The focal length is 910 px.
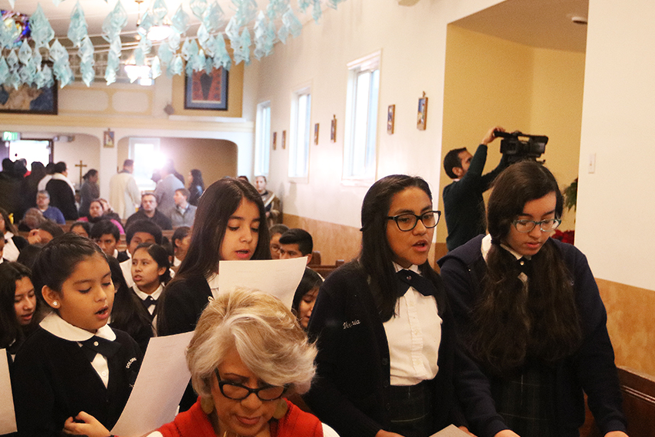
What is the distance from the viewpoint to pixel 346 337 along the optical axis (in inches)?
92.5

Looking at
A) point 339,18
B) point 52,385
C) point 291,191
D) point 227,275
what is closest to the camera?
point 52,385

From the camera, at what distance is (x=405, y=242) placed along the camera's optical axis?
242cm

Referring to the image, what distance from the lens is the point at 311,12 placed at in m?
9.62

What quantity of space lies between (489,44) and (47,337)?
6221 millimetres

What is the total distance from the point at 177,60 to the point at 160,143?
9371mm

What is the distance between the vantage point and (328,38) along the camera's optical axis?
11.4m

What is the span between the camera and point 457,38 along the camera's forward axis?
25.2 feet

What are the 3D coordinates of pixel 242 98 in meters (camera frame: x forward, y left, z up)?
(16.28, 1.54, 2.16)

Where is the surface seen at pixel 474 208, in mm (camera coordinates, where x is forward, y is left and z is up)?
(5863, -921, 64)

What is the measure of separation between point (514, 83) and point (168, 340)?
6440 mm

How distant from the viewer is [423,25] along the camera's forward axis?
27.0ft

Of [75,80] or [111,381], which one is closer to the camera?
[111,381]

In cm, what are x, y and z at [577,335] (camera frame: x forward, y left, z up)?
(250, -67, -32)

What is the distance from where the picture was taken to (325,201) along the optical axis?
1135 centimetres

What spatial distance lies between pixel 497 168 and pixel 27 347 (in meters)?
4.15

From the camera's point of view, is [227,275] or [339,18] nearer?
[227,275]

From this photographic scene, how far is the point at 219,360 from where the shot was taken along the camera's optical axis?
176cm

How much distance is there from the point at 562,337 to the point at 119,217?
9.72 meters

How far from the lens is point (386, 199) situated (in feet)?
7.97

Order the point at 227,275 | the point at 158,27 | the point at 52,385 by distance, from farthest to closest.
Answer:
the point at 158,27, the point at 227,275, the point at 52,385

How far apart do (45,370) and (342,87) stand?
8.87m

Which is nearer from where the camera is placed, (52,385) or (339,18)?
(52,385)
